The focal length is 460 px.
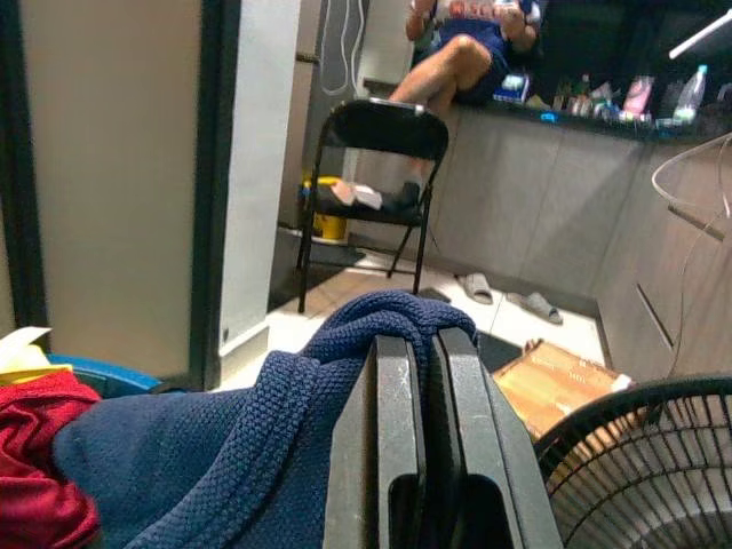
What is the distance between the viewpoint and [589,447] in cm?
30.2

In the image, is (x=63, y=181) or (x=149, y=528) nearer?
(x=149, y=528)

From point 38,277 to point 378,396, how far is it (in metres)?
0.94

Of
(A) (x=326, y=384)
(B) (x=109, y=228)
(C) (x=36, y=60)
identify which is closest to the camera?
(A) (x=326, y=384)

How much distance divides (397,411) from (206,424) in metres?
0.07

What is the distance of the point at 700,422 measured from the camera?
26.8cm

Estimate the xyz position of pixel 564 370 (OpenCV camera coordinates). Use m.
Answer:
(0.441, 0.224, 1.033)

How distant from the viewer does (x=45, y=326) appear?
851mm

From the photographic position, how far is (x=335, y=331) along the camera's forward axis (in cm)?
11.1

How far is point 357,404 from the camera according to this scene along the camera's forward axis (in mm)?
80

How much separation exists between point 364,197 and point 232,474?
142.6 cm

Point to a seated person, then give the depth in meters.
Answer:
(468, 52), 1.566 meters

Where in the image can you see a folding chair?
(384, 132)

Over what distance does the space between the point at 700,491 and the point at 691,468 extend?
12mm

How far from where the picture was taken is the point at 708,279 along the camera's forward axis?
36.25 inches

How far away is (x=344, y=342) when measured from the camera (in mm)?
106

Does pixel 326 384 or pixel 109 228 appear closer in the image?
pixel 326 384

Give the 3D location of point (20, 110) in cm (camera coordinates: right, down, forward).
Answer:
(-54.0, -24.8, 73.0)

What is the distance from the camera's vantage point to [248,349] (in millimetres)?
1222
